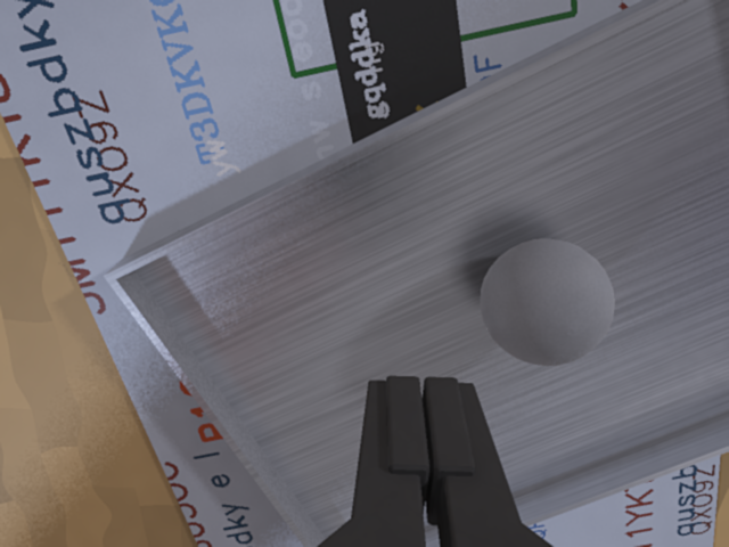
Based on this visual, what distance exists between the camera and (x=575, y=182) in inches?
6.64

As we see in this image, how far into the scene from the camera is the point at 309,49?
0.15 meters

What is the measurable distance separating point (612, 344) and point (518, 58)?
0.358ft

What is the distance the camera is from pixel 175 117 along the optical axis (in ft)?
0.52

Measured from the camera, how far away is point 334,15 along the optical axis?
0.15 meters

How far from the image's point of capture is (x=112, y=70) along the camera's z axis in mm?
153

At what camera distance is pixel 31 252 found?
0.17m

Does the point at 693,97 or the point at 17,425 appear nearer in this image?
the point at 693,97

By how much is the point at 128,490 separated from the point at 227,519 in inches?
1.70

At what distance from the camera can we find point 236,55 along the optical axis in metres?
0.15

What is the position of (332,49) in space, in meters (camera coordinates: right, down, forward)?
(-0.010, -0.067, 0.153)

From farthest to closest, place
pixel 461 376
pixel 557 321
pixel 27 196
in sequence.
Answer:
1. pixel 461 376
2. pixel 27 196
3. pixel 557 321

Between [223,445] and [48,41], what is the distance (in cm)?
15.2

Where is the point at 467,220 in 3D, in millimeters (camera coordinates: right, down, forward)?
(35, -18, 172)

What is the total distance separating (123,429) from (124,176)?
0.10 meters

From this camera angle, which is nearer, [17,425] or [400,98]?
[400,98]

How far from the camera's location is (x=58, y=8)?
146 mm

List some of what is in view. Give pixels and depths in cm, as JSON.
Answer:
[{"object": "ball", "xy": [547, 302], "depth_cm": 14.3}, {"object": "tray", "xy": [423, 256], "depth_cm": 17.6}]
